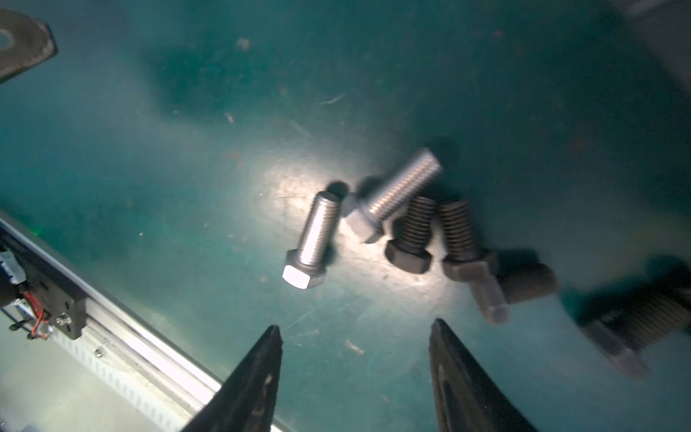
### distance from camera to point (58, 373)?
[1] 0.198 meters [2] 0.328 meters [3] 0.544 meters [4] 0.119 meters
[2]

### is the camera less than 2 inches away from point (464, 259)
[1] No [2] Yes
[1]

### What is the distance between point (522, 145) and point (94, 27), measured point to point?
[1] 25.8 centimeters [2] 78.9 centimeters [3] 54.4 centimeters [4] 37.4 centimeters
[1]

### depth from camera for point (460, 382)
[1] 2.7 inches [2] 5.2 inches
[1]

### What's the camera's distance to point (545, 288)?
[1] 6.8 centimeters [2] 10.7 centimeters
[2]

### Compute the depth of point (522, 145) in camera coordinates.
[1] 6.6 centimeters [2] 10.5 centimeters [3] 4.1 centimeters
[2]

